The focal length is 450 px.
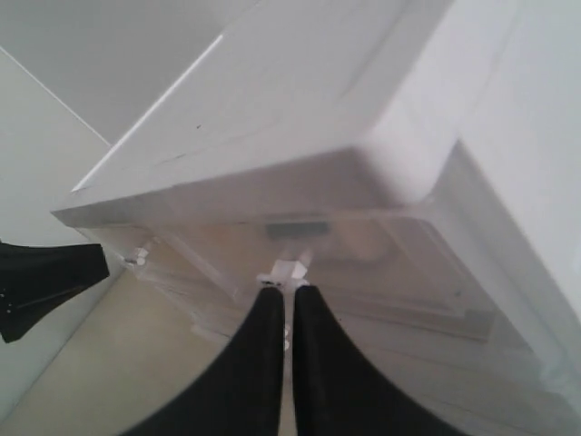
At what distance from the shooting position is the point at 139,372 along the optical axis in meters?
0.593

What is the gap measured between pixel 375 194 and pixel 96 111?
0.827 metres

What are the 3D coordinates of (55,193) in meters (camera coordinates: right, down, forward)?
(-0.447, -0.011, 0.865)

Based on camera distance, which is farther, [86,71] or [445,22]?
[86,71]

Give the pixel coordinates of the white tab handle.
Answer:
(289,272)

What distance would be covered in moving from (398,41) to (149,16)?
48.5cm

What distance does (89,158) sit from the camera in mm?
910

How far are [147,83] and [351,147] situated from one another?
2.024 ft

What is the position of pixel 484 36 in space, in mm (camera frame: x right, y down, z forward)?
(47, -39, 110)

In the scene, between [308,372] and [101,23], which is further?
[101,23]

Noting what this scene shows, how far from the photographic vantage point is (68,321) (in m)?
0.869

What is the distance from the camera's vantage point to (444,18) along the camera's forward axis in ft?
0.334

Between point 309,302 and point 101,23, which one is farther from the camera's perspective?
point 101,23

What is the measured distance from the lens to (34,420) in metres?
0.705

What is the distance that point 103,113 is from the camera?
81.0 centimetres

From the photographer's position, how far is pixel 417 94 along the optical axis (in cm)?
9.2

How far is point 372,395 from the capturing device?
0.070 meters

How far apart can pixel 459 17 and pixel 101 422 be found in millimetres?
622
